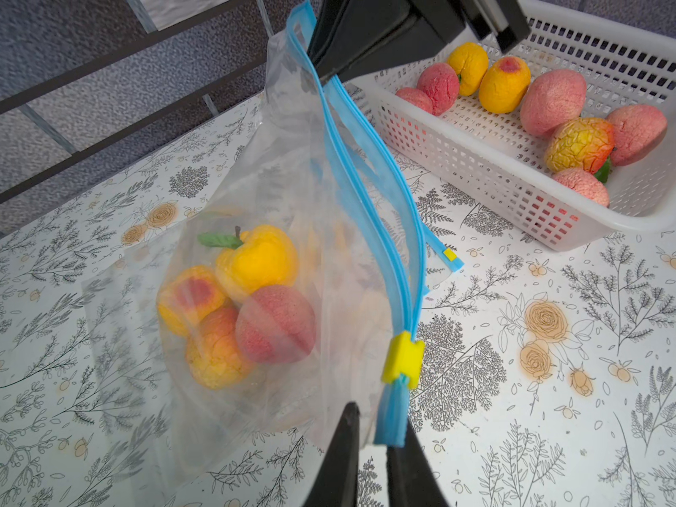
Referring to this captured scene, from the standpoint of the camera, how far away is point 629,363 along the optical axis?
0.751 feet

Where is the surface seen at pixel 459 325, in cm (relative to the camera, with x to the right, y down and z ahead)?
(12.3, 6.7, 27.5)

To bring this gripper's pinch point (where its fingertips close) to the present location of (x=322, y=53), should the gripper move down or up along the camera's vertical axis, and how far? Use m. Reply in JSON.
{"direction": "up", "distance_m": 0.148}

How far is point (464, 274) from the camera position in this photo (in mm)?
298

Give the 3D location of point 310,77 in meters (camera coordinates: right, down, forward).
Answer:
(-0.014, -0.090, 0.158)

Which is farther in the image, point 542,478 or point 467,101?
point 467,101

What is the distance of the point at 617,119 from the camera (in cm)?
28.9

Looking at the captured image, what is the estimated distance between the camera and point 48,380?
33.2 centimetres

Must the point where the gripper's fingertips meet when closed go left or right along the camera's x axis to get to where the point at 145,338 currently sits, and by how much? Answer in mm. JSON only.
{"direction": "left", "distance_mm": 216}

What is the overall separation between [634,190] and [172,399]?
49.4 cm

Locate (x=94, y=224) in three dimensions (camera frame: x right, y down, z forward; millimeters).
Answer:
(-332, -38, 434)

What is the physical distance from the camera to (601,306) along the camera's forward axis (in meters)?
0.255

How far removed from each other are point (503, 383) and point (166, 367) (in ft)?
1.081

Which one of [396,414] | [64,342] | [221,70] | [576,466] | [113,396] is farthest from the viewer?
[221,70]

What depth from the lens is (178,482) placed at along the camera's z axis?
0.859 ft

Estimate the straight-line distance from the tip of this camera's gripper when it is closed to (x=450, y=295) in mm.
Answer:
224

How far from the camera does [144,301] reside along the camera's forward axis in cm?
35.8

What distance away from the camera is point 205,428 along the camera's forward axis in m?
0.278

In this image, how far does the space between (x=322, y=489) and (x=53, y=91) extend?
0.567 m

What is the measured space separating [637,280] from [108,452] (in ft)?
1.753

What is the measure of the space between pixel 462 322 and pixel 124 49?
55.8 cm

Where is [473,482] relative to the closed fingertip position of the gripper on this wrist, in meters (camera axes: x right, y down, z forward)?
(0.098, 0.121, 0.122)

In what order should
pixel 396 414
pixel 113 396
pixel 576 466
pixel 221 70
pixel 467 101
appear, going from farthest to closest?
pixel 221 70 → pixel 467 101 → pixel 113 396 → pixel 576 466 → pixel 396 414

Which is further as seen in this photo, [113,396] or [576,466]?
[113,396]

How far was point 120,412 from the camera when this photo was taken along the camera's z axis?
301mm

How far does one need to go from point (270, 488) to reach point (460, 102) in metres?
0.502

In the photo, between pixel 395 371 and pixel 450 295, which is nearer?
pixel 395 371
